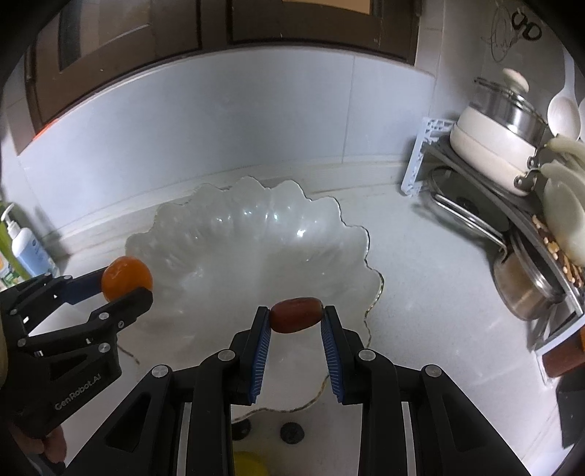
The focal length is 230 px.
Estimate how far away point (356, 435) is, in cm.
15.8
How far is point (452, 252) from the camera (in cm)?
31.1
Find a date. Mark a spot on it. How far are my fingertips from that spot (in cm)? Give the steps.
Where the fingertips would meet: pixel (297, 314), depth ≈ 12.9 cm
Date: pixel (296, 315), depth ≈ 11.4 cm
Forward = object depth − fingertip depth = 11.4 − 12.9 = -1.5 cm
Right of the fingertips ≈ -0.1 cm
Down from the fingertips ≈ -0.4 cm
Distance = √(forward² + right² + down²) = √((-1.5)² + (-0.1)² + (-0.4)²) = 1.6 cm
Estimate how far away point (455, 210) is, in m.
0.274
